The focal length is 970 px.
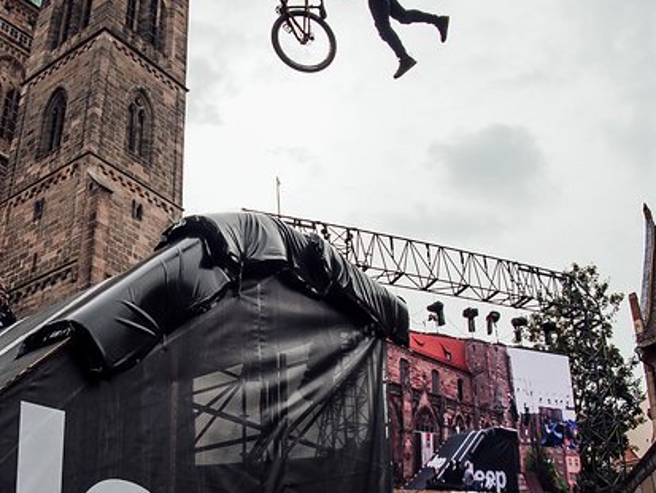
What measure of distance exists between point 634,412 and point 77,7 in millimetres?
26530

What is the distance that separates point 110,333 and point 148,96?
3423 cm

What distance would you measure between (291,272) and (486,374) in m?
18.8

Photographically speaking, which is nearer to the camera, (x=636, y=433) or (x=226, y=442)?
(x=226, y=442)

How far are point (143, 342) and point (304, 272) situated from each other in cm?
211

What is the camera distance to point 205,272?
23.0ft

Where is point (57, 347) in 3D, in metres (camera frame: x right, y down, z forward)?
(-1.63, 0.60, 5.67)

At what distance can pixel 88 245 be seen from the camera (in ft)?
107

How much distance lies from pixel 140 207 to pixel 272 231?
28.6 meters

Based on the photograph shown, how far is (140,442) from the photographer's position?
20.1 ft

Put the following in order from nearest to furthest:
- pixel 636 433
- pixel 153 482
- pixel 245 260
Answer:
pixel 153 482, pixel 245 260, pixel 636 433

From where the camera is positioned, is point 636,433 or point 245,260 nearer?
point 245,260

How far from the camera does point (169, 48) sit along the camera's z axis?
41700 mm

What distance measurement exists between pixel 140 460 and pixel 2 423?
1.16m

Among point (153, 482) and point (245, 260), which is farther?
point (245, 260)

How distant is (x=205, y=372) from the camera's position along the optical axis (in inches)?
270

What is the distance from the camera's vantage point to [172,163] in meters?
38.6

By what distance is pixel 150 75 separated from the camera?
3964 cm

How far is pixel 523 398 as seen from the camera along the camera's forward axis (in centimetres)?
2510

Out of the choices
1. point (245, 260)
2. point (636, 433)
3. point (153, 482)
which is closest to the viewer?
point (153, 482)

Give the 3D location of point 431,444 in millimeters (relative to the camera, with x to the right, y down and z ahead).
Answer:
(2379, 4736, 23656)

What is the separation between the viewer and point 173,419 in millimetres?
6437

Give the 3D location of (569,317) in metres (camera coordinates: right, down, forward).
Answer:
(6.90, 2.19, 30.49)
